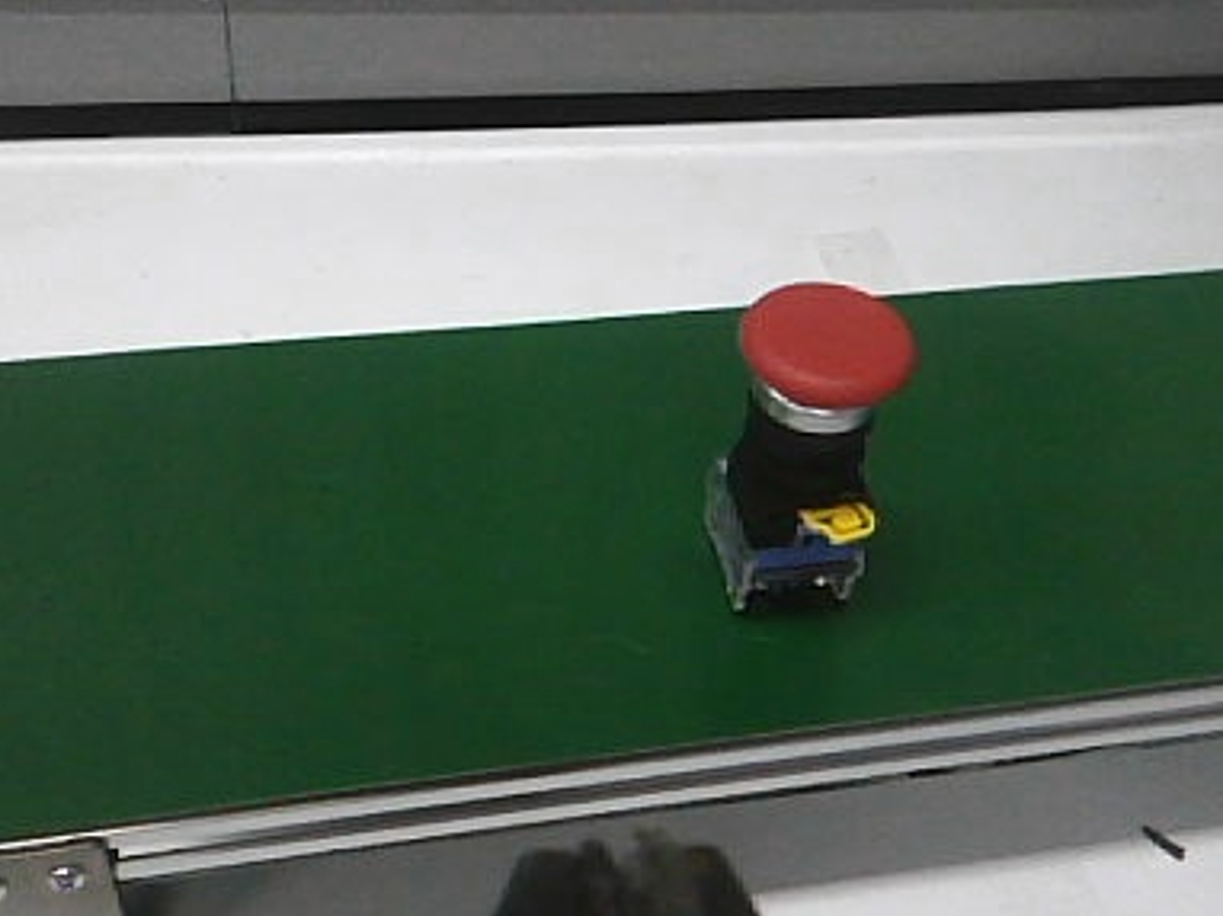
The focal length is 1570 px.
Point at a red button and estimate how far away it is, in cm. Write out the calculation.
Location: (824, 344)
Edge pixels: (741, 345), (914, 345)
Apparent size = 914 - 741 = 173 px
True size ≈ 3.7 cm
Depth = focal length * true size / apparent size = 1570 * 3.7 / 173 = 33.6 cm
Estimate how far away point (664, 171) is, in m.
0.61
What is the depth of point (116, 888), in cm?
33.7
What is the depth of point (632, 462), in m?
0.41
